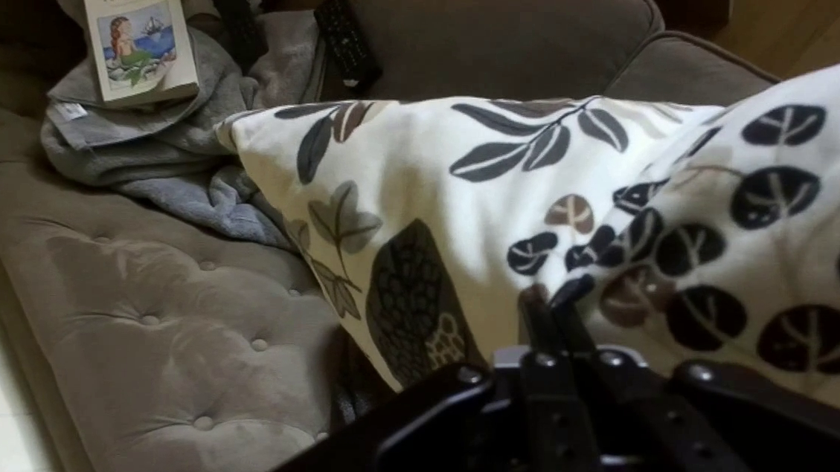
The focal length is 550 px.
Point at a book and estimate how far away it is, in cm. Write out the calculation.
Location: (138, 52)
Edges: (91, 55), (189, 41)
Span in the image = √((189 − 91)² + (55 − 41)²) = 99 px
Real span ≈ 13.8 cm
Depth = focal length × real span ÷ span in the image = 550 × 13.8 ÷ 99 = 76.7 cm
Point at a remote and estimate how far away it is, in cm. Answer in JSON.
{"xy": [347, 44], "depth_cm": 78.7}
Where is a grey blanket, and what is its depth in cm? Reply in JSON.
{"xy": [188, 178], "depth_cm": 85.9}
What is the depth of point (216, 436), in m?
0.592
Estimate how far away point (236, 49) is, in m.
0.879
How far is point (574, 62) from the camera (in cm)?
68.8
